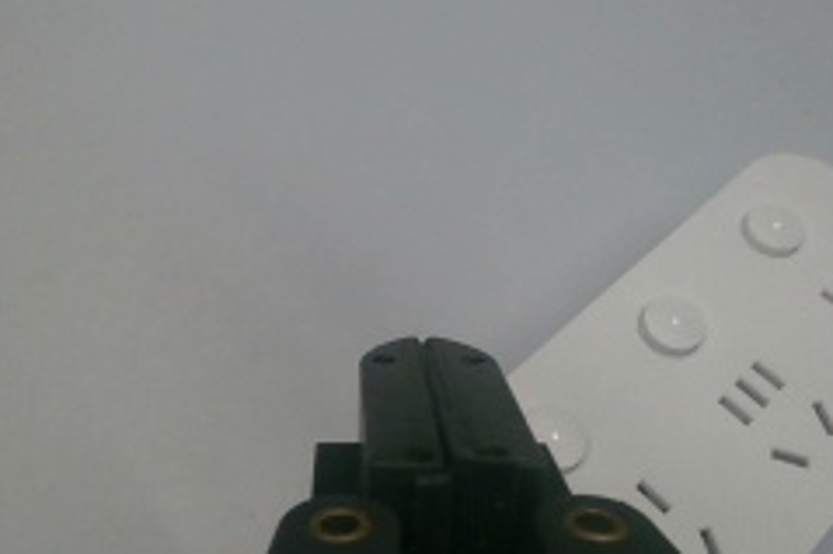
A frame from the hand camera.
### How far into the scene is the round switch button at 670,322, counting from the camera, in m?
0.170 m.

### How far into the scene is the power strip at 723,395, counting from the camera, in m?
0.163 m.

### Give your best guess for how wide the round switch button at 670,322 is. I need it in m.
0.015 m.

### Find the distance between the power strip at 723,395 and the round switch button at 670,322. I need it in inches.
0.8 in.

